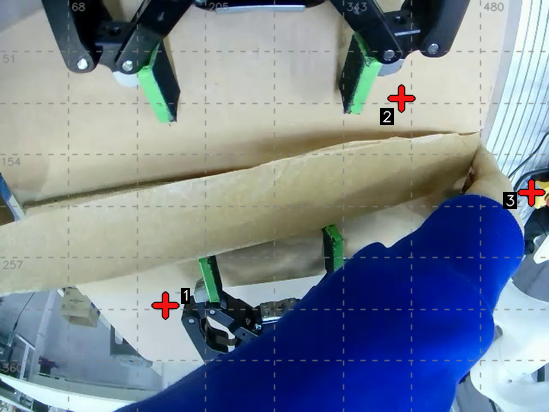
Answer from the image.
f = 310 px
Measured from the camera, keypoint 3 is 0.413 m away.
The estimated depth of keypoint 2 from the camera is 0.162 m.
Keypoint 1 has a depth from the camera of 0.443 m.
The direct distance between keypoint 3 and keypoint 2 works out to 0.445 m.
